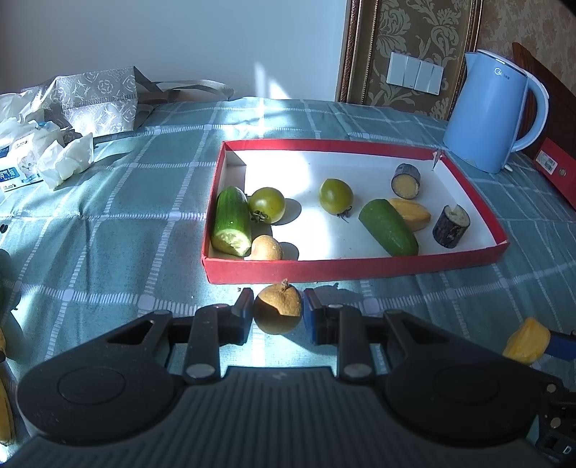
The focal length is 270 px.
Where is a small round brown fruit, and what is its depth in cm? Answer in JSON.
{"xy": [279, 302], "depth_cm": 13.4}
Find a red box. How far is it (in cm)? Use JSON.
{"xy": [333, 247], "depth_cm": 24.3}
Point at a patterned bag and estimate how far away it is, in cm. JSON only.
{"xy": [107, 101], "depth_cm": 36.6}
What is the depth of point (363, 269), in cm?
20.7
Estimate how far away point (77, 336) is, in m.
0.16
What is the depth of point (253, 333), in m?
0.18
